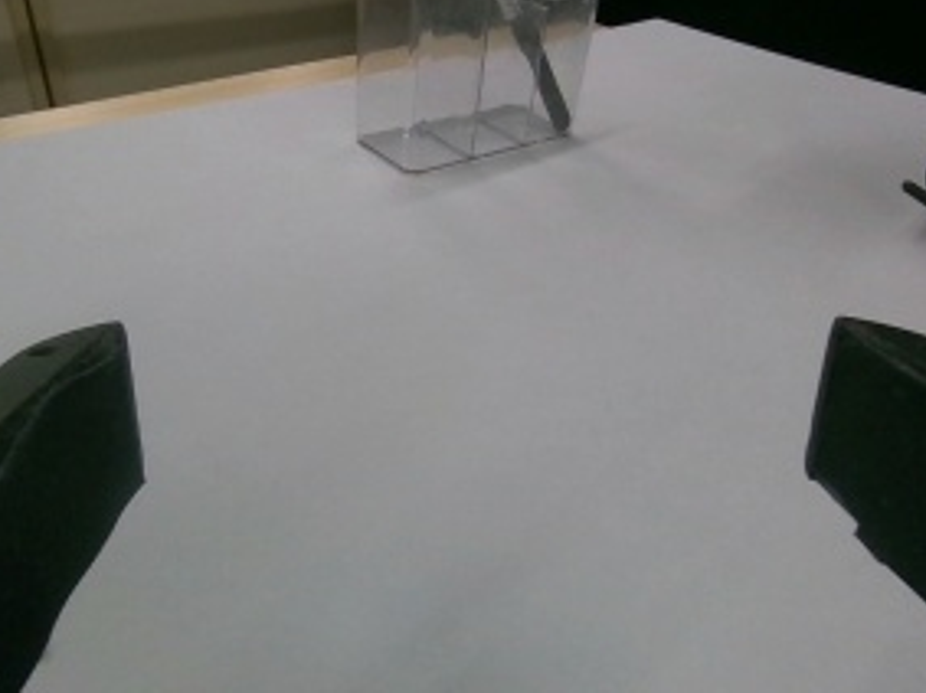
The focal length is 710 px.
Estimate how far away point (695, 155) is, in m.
0.429
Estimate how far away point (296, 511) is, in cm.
20.3
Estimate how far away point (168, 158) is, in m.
0.383
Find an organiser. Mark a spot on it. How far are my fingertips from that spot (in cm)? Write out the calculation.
Where the fingertips would meet: at (463, 348), depth ≈ 11.4 cm
Organiser: at (476, 31), depth ≈ 35.5 cm
Ahead = object depth - fingertip depth = 35.5 - 11.4 = 24.1 cm
Right of the fingertips ≈ 2.7 cm
Down from the fingertips ≈ -14.3 cm
Distance = √(ahead² + right² + down²) = √(24.1² + 2.7² + (-14.3)²) = 28.2 cm
